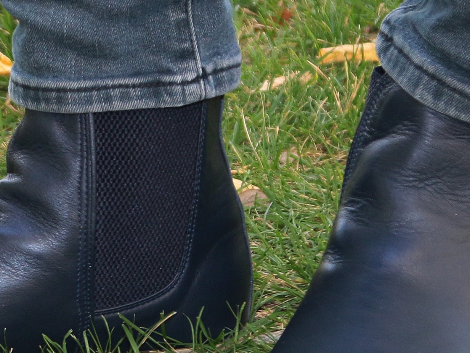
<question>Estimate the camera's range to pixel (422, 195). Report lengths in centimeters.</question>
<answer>Looks like 74.3cm.</answer>
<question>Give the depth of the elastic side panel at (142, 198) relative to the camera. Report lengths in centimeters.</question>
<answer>About 79.0cm from the camera.</answer>
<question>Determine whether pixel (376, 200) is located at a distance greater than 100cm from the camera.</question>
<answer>No.</answer>
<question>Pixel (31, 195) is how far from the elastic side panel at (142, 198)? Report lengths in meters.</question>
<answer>About 0.053m apart.</answer>
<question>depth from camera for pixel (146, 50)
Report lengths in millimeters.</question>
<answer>I'd estimate 754mm.</answer>
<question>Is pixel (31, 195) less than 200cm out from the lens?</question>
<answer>Yes.</answer>
